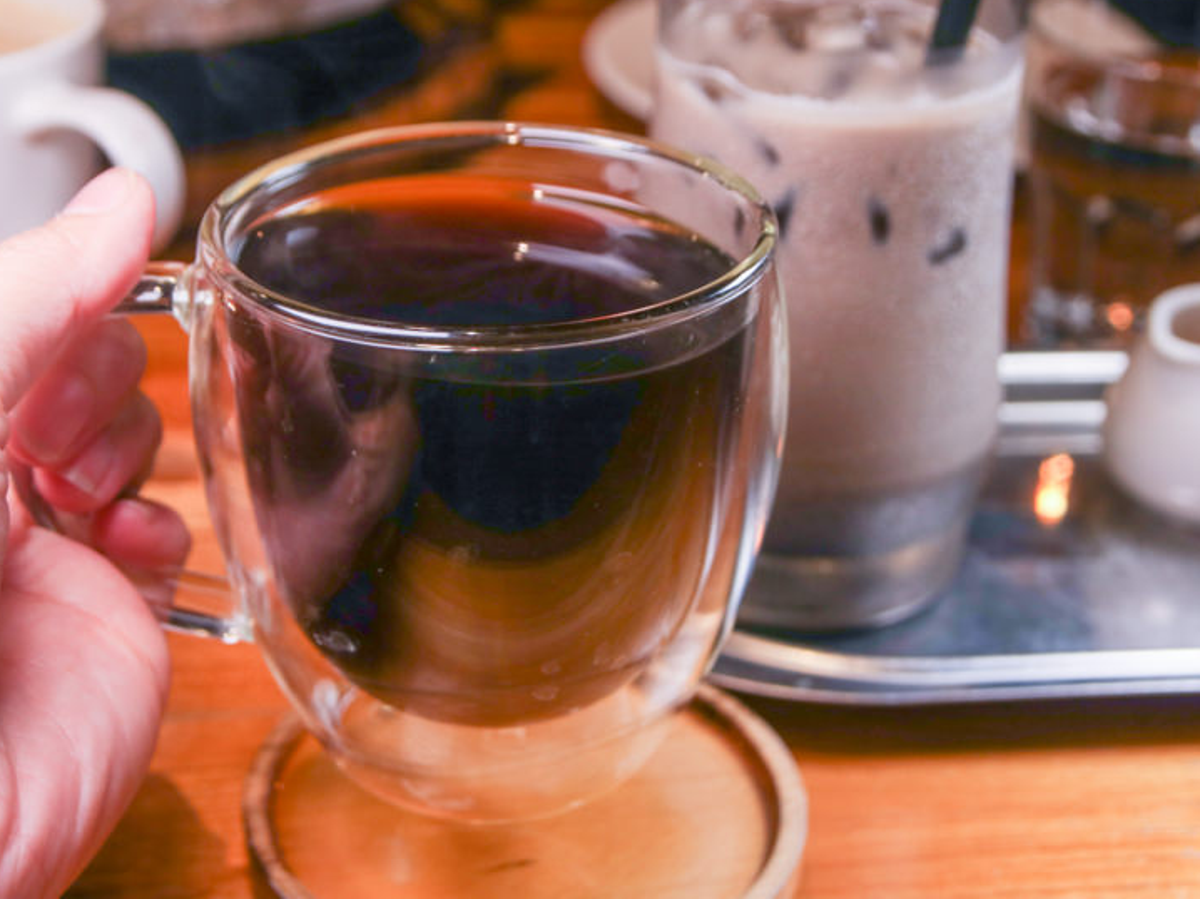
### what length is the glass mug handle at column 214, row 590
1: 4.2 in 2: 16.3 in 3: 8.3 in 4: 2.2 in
4

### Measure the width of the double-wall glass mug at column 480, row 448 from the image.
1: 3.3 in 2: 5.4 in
1

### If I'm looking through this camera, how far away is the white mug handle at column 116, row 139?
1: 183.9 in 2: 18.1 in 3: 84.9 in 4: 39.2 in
2

